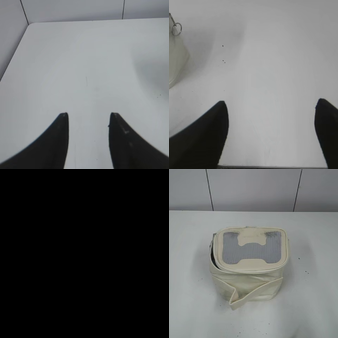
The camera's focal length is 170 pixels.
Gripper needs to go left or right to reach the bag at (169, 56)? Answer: Left.
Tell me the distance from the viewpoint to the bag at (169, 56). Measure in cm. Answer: 35.1 cm.
